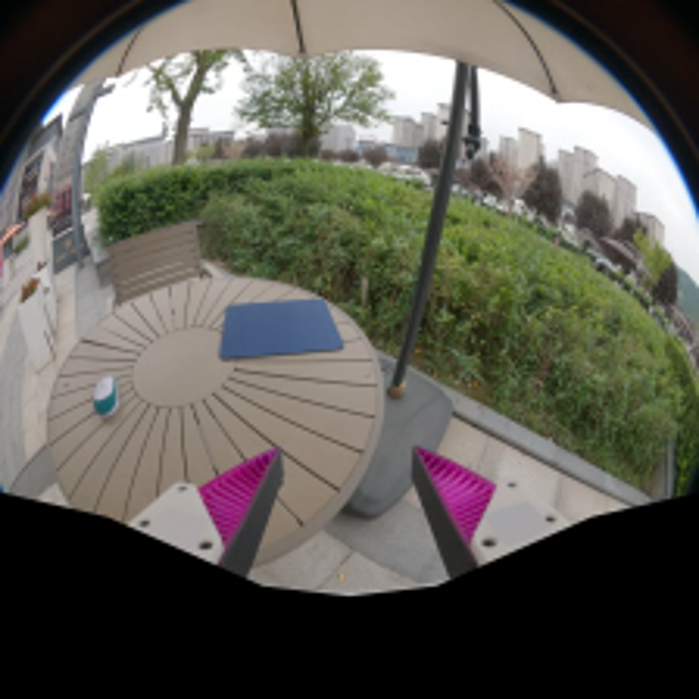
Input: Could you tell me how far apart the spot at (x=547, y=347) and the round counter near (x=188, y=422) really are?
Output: 1.70 metres
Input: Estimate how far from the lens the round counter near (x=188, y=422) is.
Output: 0.36 metres
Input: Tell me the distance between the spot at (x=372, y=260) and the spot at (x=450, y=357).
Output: 0.81 metres
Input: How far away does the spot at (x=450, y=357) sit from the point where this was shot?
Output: 1.55 metres
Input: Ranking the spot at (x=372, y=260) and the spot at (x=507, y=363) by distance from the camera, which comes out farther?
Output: The spot at (x=372, y=260)
